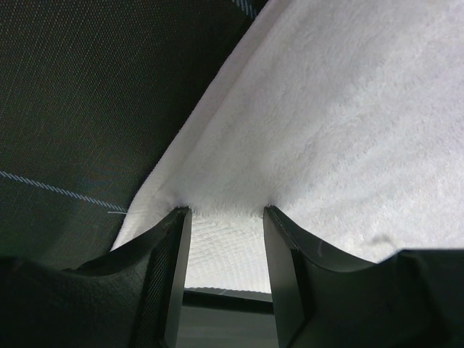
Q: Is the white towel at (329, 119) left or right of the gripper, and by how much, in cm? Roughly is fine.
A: Something like 5 centimetres to the right.
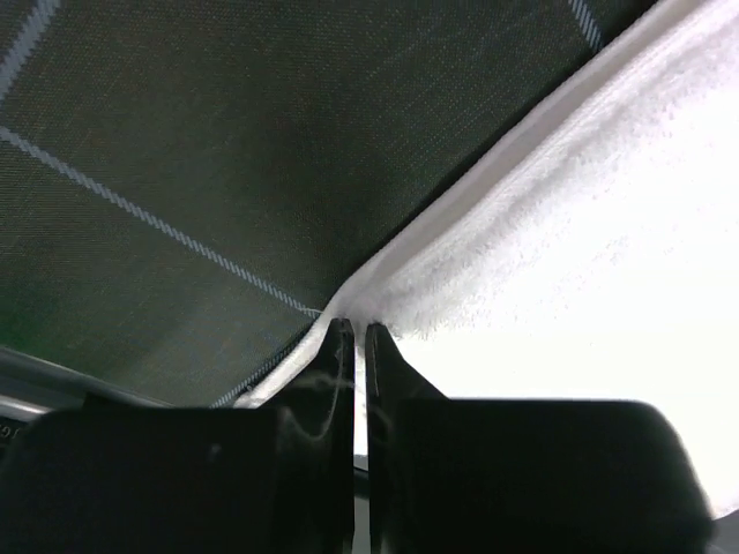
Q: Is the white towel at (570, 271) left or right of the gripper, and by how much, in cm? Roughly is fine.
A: Something like 7 centimetres to the right.
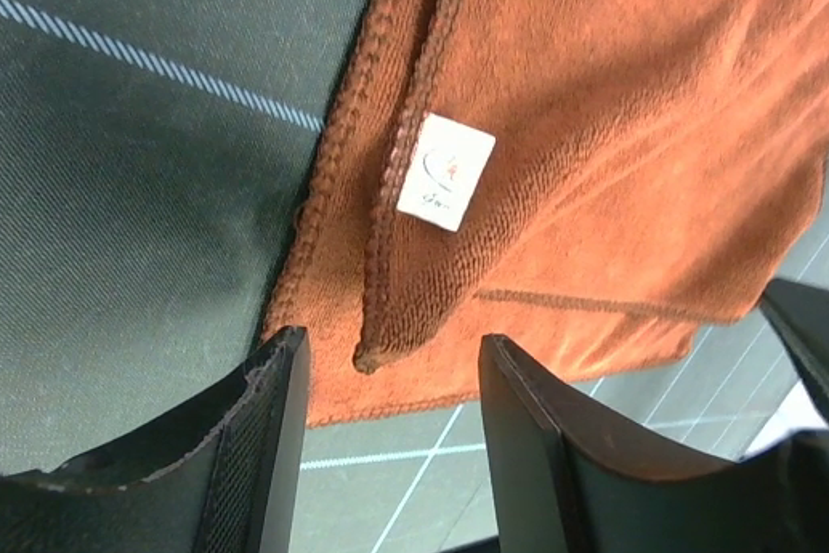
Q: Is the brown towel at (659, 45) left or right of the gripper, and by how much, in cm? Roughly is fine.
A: Something like 8 centimetres to the right.
